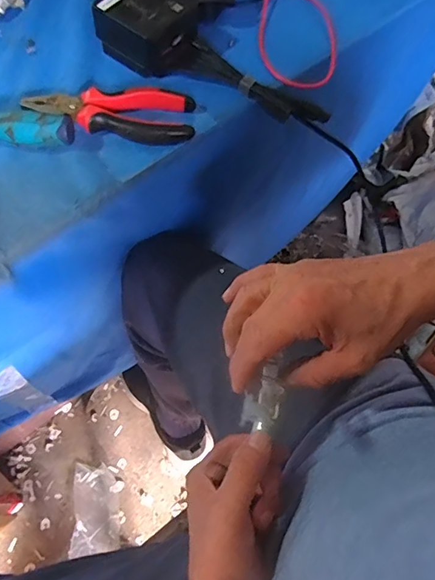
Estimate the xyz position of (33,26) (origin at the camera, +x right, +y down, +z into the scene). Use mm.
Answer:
(-198, -282, 505)

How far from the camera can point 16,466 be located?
0.898 m

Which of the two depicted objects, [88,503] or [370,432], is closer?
[370,432]

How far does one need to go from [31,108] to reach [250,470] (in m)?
0.366

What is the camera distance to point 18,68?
18.80 inches

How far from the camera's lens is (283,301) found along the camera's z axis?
11.40 inches

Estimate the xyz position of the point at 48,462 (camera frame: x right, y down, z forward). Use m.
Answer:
(-0.326, 0.334, 0.910)

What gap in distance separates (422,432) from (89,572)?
1.028ft

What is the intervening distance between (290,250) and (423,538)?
89.5 centimetres

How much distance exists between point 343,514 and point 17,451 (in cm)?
78.9

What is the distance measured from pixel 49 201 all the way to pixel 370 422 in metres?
0.322

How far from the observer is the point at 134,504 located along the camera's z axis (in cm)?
88.6

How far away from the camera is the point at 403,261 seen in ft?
0.961

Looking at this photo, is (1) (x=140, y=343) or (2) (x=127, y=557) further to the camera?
(1) (x=140, y=343)

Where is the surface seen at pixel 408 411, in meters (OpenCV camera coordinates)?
(0.151, 0.096, 0.370)

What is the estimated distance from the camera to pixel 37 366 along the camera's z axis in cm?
65.7

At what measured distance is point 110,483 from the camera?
0.888 metres

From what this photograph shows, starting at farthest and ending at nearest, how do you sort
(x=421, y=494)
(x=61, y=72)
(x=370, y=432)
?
(x=61, y=72) → (x=370, y=432) → (x=421, y=494)

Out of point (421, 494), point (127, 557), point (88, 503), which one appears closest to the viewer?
point (421, 494)

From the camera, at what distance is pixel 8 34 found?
0.497m

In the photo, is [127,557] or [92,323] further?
[92,323]

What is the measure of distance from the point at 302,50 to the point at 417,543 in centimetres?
48.6

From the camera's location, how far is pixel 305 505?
1.097ft
